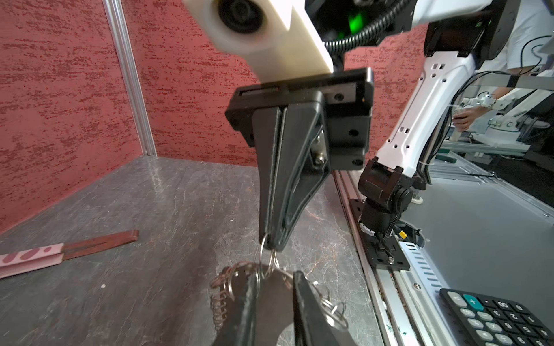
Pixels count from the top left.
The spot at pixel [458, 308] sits 28.2 centimeters from the camera.
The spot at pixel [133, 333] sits 25.8 centimeters from the camera.
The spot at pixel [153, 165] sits 66.6 centimeters from the camera.
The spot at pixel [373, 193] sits 37.0 centimeters from the camera.
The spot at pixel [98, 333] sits 25.5 centimeters from the camera.
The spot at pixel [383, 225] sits 39.3 centimeters from the camera.
